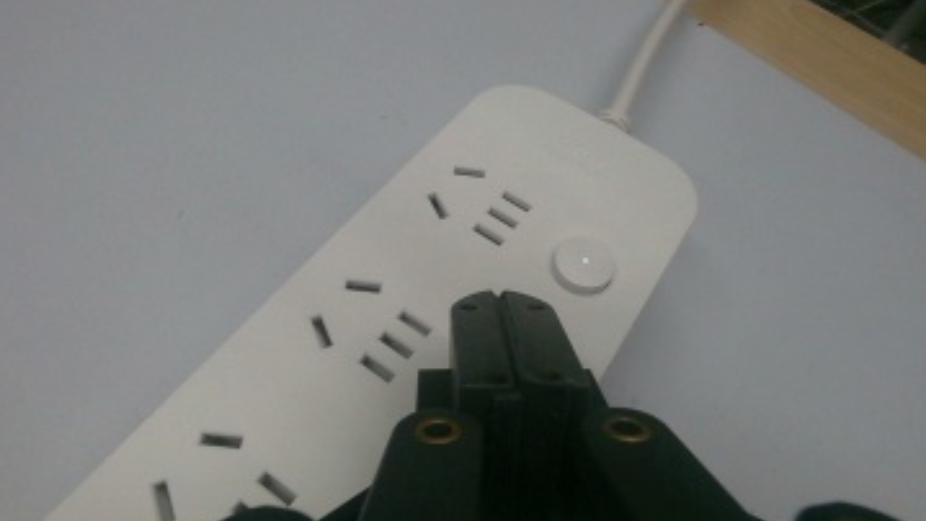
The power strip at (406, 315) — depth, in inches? About 4.7 in
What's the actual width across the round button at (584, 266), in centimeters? About 1.4 cm
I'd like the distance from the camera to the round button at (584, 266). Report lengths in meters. About 0.128 m
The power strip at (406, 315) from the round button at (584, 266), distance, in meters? About 0.042 m
